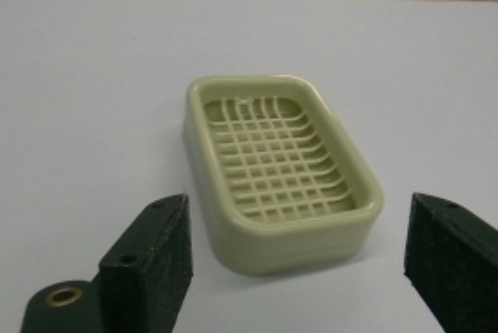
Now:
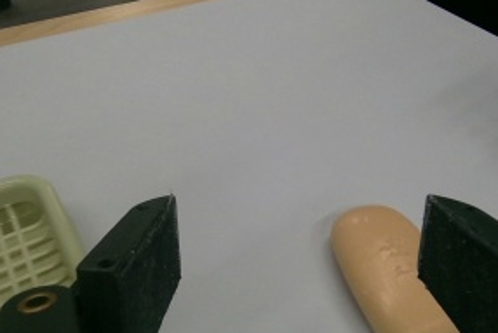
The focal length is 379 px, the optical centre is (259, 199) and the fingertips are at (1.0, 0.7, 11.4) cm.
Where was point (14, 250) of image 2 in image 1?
[281, 130]
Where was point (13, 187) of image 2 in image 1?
[283, 83]
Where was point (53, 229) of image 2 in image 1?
[317, 121]
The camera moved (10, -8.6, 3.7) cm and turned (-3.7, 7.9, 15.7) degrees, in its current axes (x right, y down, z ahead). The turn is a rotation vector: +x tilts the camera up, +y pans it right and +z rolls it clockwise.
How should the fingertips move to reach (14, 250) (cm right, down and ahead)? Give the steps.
In image 1: (281, 130)
Lens distortion: small
Without the rotation = (281, 130) rotated by (3.7, -7.9, -15.7) degrees = (206, 108)
Parallax in x = 206 − 14 = 192 px
Pixels from centre = 206 − 259 = -53 px
Depth = (focal length × move right − pixels from centre × move ahead) ÷ parallax = (379 × 10 − (-53) × 3.7) ÷ 192 = (3790 − (-196.1)) ÷ 192 = 3986.1 ÷ 192 = 20.8 cm
Right of the camera ≈ -13.6 cm
Down from the camera ≈ 2.8 cm
Offset = (right, down, depth) − fingertips = (-13.6, 2.8, 20.8) − (1.0, 0.7, 11.4) = (-14.6, 2.1, 9.4) cm
If I closed now, would that point be between the fingertips? no
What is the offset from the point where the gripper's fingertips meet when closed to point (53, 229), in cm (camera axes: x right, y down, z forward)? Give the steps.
In image 1: (317, 121)
Lens distortion: small
Without the rotation = (317, 121) rotated by (3.7, -7.9, -15.7) degrees = (239, 90)
Parallax in x = 239 − 53 = 186 px
Pixels from centre = 239 − 259 = -20 px
Depth = (focal length × move right − pixels from centre × move ahead) ÷ parallax = (379 × 10 − (-20) × 3.7) ÷ 186 = (3790 − (-74)) ÷ 186 = 3864 ÷ 186 = 20.8 cm
Right of the camera = (x − centre x) × depth ÷ focal length = (53 − 259) × 20.8 ÷ 379 = -11.3 cm
Down from the camera = (y − centre y) × depth ÷ focal length = (229 − 199) × 20.8 ÷ 379 = 1.6 cm
Offset = (right, down, depth) − fingertips = (-11.3, 1.6, 20.8) − (1.0, 0.7, 11.4) = (-12.3, 0.9, 9.4) cm
If I closed now, would that point be between the fingertips? no
